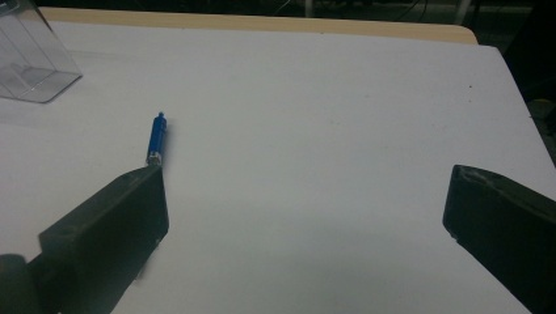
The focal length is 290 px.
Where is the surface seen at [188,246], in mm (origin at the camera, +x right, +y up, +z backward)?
(-59, -59, -187)

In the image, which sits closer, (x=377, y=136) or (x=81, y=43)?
(x=377, y=136)

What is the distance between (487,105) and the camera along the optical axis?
0.830 ft

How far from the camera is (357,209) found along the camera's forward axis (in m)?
0.195

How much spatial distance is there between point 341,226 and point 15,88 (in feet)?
1.231

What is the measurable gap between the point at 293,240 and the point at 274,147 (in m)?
0.084

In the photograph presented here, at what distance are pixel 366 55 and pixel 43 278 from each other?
1.099 ft

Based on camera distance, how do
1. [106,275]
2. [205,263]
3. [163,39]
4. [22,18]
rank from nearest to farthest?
[106,275]
[205,263]
[22,18]
[163,39]

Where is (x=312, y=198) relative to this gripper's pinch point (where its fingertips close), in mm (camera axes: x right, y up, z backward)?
(16, -23, -92)

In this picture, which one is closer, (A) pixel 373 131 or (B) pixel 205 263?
(B) pixel 205 263

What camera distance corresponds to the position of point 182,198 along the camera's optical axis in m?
0.212

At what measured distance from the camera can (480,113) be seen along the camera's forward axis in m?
0.247

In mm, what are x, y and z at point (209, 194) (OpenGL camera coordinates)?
(-51, -28, -213)

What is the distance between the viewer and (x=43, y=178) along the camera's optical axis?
236mm

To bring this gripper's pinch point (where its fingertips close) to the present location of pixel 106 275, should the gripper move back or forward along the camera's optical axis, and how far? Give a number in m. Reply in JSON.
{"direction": "back", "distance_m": 0.048}

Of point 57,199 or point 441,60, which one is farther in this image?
point 441,60

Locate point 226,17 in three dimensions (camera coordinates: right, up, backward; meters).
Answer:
(-0.086, 0.234, -0.477)

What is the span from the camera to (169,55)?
35.8 cm

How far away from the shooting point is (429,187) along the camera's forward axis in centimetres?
20.2

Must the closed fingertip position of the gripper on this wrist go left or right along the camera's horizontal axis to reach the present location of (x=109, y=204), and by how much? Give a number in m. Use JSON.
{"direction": "left", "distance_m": 0.049}

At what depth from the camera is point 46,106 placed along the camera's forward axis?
1.001 ft

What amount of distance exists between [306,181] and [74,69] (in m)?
0.295

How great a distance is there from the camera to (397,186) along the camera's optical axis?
205mm

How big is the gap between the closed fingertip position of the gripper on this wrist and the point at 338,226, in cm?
9.1

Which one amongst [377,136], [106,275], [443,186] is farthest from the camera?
[377,136]

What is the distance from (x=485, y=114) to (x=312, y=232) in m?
0.189

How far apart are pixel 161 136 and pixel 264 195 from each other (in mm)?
107
